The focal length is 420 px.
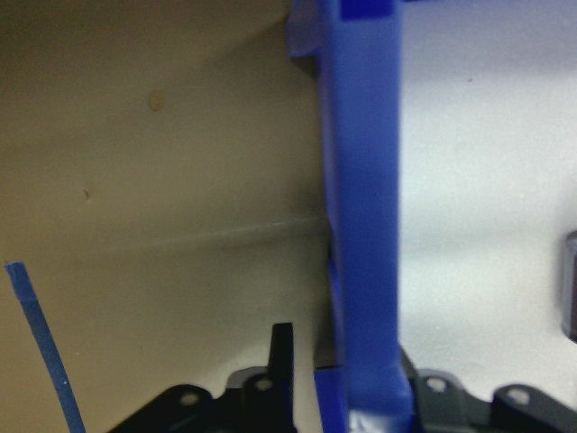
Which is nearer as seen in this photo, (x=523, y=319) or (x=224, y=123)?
(x=224, y=123)

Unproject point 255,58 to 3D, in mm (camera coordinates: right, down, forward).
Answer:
(-17, -72, 189)

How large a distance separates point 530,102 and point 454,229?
0.068 m

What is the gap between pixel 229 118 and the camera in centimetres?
19.7

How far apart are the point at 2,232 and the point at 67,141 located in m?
0.060

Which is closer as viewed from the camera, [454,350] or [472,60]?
[472,60]

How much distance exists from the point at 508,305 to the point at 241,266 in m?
0.143

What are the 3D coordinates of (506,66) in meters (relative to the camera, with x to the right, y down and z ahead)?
(0.096, -0.068, 0.187)

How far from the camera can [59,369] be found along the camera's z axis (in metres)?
0.233

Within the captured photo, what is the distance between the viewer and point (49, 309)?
0.222 metres

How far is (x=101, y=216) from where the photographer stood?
0.208 m

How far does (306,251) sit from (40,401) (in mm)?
178

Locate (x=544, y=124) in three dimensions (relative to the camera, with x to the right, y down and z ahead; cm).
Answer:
(11.8, -4.3, 19.5)

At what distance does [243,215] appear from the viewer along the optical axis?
211mm

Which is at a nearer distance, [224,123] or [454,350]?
[224,123]

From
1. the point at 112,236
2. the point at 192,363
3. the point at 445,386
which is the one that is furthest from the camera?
the point at 192,363

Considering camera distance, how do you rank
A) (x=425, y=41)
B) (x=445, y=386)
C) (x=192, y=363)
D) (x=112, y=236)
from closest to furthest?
(x=445, y=386), (x=425, y=41), (x=112, y=236), (x=192, y=363)

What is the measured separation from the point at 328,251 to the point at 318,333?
0.048m

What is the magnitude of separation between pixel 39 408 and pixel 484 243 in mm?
264

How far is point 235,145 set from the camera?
200 millimetres

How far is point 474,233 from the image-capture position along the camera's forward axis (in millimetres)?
209

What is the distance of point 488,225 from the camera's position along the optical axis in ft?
0.684

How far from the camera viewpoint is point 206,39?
0.610 ft
